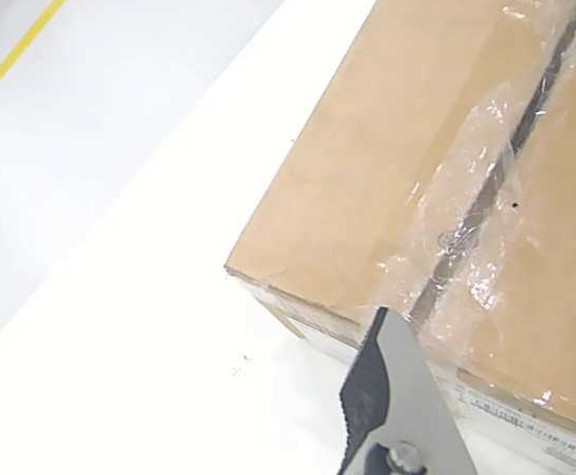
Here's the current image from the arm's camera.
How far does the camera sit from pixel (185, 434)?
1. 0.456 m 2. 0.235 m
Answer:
1
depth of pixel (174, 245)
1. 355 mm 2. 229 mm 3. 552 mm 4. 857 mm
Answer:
3
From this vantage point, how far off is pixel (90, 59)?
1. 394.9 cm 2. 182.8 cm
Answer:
2
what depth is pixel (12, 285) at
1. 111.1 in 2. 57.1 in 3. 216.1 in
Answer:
2
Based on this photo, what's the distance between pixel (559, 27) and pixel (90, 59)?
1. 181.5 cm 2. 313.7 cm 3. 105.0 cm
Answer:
1
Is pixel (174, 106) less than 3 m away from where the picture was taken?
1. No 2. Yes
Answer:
2
